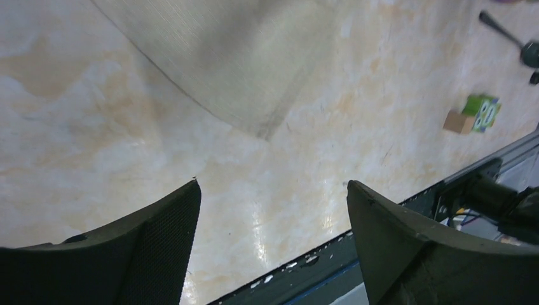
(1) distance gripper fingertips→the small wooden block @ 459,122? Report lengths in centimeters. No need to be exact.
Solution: Approx. 34 cm
